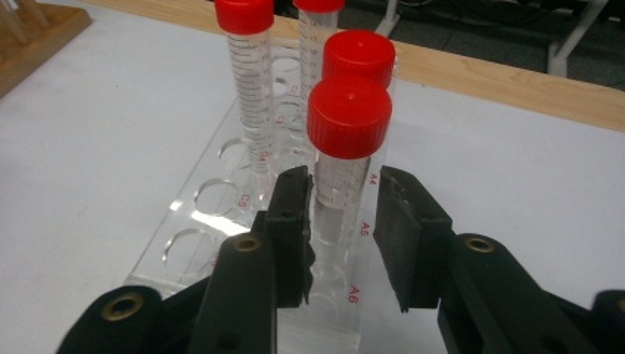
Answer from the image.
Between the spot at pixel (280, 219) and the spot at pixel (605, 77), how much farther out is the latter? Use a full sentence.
The spot at pixel (605, 77) is farther from the camera than the spot at pixel (280, 219) by 124.5 cm.
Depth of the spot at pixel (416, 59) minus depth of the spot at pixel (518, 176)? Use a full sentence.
The spot at pixel (416, 59) sits deeper in the scene than the spot at pixel (518, 176), by 11.8 cm.
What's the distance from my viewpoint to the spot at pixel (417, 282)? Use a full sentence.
The camera is separated from the spot at pixel (417, 282) by 7.6 cm.
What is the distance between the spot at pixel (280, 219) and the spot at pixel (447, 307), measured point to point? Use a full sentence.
Between the spot at pixel (280, 219) and the spot at pixel (447, 307), the distance is 4.2 cm.
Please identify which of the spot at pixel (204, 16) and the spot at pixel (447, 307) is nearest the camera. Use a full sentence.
Measured from the camera, the closer of the spot at pixel (204, 16) and the spot at pixel (447, 307) is the spot at pixel (447, 307).
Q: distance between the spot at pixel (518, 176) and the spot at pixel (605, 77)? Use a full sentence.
The spot at pixel (605, 77) lies at a distance from the spot at pixel (518, 176) of about 158.2 cm.
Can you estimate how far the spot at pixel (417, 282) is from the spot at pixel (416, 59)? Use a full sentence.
The Euclidean distance from the spot at pixel (416, 59) to the spot at pixel (417, 282) measures 32.0 cm.
